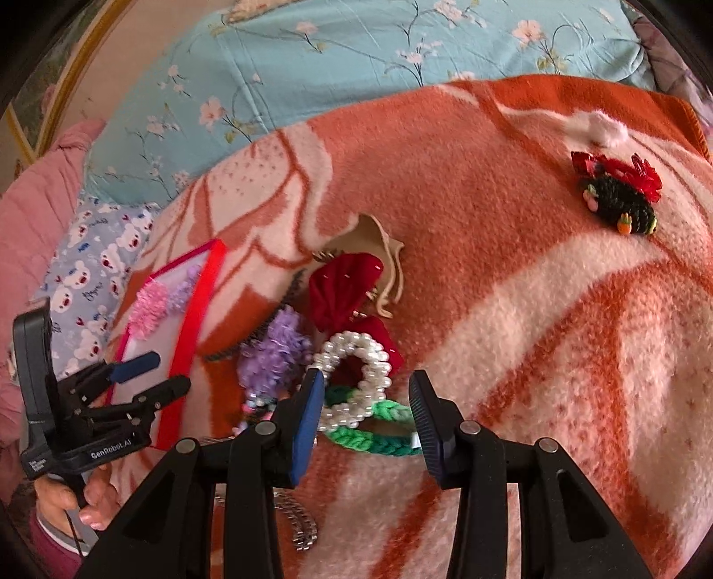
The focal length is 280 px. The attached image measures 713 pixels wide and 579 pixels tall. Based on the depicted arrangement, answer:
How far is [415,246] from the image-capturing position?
0.737 ft

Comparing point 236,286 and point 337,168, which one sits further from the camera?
point 337,168

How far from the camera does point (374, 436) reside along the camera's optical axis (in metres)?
0.139

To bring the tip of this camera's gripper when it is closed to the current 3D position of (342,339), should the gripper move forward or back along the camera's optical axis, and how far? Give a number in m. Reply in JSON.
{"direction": "forward", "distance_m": 0.034}

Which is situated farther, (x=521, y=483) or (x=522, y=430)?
(x=522, y=430)

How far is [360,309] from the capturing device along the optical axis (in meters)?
0.195

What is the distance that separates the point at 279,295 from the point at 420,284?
163 mm

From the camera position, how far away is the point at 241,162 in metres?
0.404

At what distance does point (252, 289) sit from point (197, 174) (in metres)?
0.383

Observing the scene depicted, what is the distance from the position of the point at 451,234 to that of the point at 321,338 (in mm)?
137

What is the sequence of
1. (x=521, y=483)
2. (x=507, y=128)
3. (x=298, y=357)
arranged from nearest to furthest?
1. (x=521, y=483)
2. (x=298, y=357)
3. (x=507, y=128)

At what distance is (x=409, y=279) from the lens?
0.208 m

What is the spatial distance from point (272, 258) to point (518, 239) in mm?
272

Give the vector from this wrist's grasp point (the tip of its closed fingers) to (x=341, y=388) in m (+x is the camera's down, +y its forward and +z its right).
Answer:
(0.014, 0.029, -0.014)

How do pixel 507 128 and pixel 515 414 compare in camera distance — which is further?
pixel 507 128

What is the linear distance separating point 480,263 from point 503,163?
0.426ft

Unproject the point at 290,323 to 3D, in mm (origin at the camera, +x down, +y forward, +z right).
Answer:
(15, 217, -59)

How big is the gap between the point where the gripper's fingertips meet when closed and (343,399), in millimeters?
32

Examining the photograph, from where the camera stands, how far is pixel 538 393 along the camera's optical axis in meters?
0.118

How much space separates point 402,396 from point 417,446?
0.038 meters

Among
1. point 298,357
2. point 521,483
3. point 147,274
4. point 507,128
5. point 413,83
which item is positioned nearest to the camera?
point 521,483

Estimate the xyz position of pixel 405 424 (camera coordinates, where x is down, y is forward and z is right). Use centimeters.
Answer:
(6.6, 14.0, 2.4)

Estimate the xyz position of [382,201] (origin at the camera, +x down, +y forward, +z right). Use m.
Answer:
(-0.111, 0.280, 0.021)

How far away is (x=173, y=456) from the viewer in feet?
0.188

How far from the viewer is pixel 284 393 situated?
0.203 metres

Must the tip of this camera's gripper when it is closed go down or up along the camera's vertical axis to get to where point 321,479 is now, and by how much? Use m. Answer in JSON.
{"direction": "down", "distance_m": 0.073}

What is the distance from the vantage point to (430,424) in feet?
0.265
